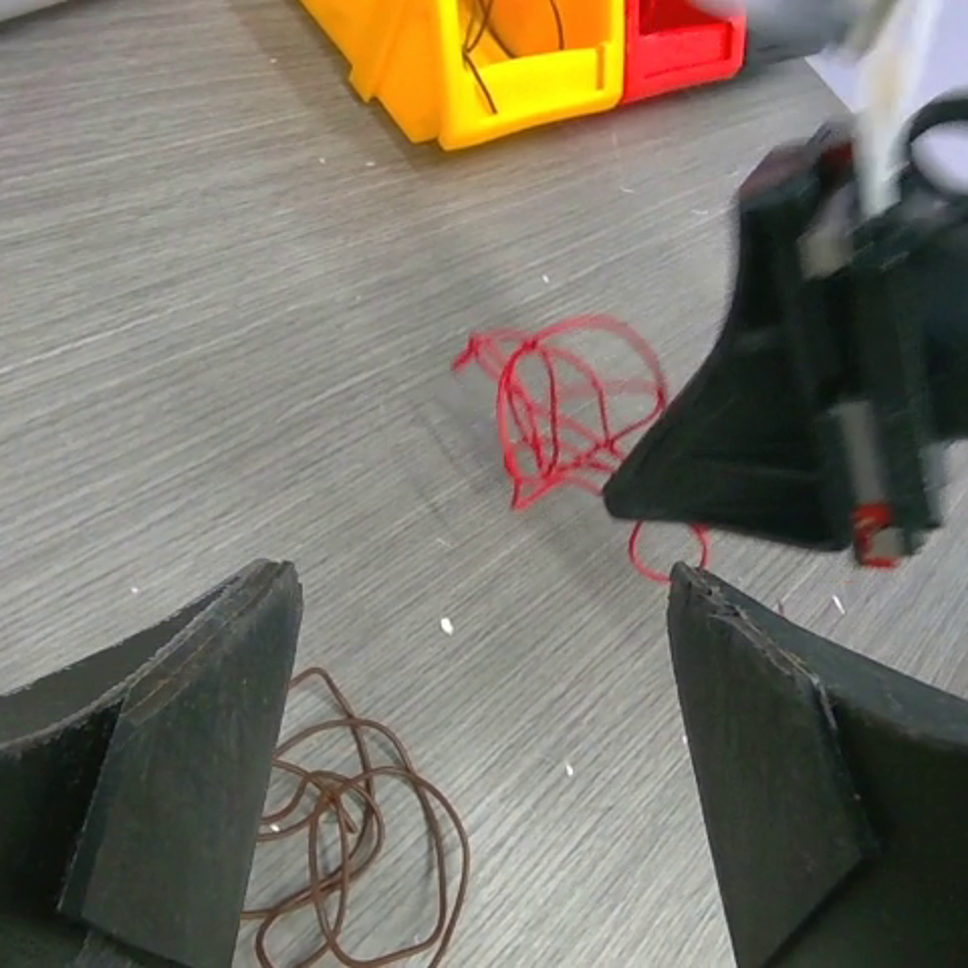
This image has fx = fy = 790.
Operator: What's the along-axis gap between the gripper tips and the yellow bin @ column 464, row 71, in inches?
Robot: About 9.8 inches along the axis.
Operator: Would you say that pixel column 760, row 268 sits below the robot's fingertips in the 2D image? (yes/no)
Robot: No.
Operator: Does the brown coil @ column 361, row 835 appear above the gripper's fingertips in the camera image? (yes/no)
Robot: No.
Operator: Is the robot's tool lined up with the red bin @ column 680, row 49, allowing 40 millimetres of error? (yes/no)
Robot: no
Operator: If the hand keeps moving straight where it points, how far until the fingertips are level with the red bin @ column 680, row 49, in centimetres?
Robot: Roughly 36.4 centimetres.
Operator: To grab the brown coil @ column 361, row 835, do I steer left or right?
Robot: I'm going with left.
